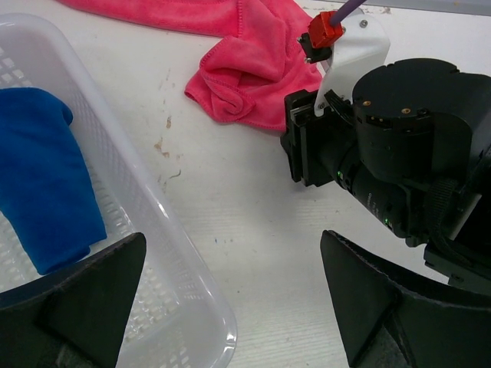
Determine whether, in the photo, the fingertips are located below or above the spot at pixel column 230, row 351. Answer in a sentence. In the photo, the fingertips are above the spot at pixel column 230, row 351.
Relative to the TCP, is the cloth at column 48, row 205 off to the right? no
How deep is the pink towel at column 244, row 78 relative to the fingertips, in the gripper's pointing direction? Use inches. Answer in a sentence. The fingertips would draw even with the pink towel at column 244, row 78 after a forward move of 11.0 inches.
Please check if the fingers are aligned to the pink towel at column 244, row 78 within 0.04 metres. no
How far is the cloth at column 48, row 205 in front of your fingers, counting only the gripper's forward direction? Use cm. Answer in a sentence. The gripper's remaining advance to be level with the cloth at column 48, row 205 is 8.1 centimetres.
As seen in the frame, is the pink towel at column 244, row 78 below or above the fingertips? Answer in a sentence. In the frame, the pink towel at column 244, row 78 is above the fingertips.
